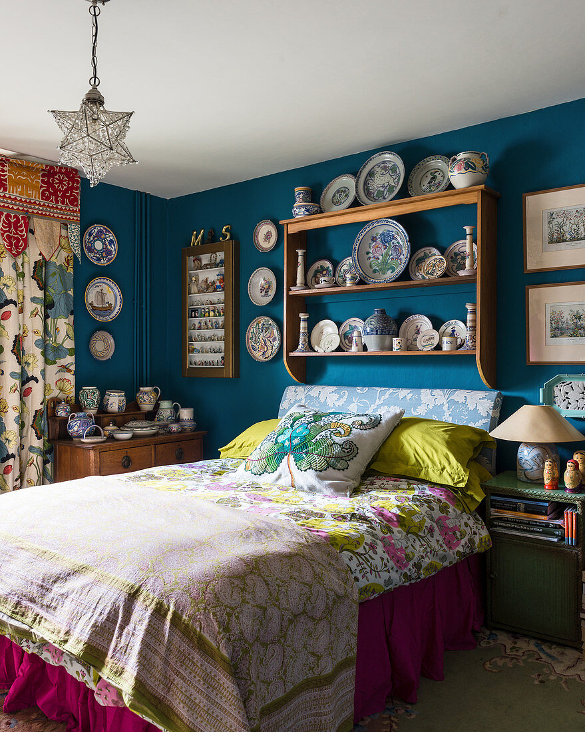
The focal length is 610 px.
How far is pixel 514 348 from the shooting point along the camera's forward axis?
319cm

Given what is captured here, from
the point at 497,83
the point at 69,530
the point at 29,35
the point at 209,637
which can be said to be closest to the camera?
the point at 209,637

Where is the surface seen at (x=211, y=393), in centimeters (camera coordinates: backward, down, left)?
(-463, 21, 62)

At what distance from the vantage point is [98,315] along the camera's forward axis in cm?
437

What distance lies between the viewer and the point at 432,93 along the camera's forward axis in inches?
115

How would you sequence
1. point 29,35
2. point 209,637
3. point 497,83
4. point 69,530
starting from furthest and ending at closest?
point 497,83, point 29,35, point 69,530, point 209,637

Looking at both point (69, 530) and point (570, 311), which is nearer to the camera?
point (69, 530)

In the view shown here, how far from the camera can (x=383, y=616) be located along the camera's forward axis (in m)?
2.15

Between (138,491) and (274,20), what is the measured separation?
76.4 inches

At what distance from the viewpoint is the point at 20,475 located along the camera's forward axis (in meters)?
3.90

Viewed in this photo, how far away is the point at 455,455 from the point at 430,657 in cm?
85

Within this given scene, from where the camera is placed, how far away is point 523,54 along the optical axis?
8.37 ft

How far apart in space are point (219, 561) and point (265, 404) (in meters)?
2.59

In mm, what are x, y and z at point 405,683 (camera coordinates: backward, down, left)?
(-2203, 1153, -410)

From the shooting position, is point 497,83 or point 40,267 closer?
point 497,83

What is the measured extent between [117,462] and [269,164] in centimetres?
217

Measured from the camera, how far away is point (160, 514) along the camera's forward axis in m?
2.17

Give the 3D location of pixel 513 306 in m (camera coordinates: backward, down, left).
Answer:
(-3.19, -0.31, -1.16)

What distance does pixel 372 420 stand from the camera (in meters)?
2.93

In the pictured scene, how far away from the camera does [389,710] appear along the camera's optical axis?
7.06 ft

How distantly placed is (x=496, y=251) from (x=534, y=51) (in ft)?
3.28

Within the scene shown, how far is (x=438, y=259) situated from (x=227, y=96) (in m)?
1.39

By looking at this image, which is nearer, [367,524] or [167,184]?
[367,524]
